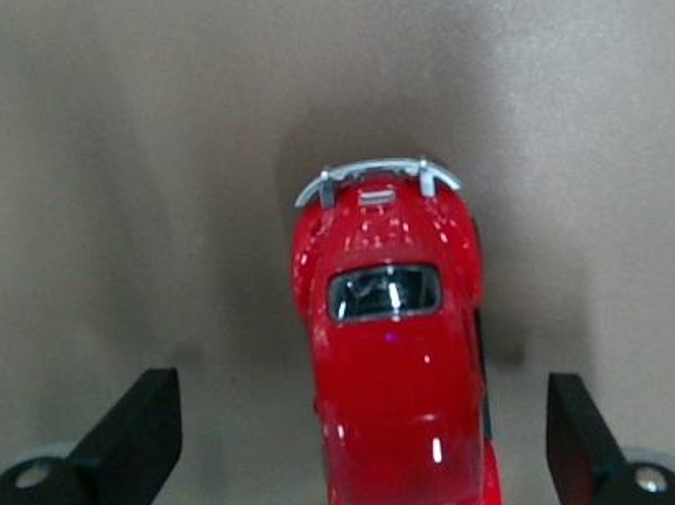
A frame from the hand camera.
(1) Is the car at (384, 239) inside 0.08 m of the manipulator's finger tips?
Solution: Yes.
